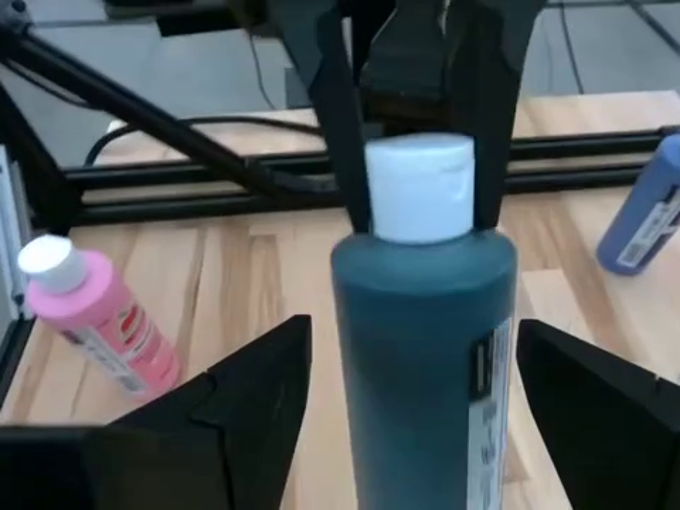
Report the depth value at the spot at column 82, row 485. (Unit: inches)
1.5
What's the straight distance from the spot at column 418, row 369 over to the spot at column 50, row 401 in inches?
15.2
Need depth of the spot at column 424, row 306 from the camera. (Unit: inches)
4.0
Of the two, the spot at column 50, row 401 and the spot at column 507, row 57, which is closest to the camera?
spot at column 507, row 57
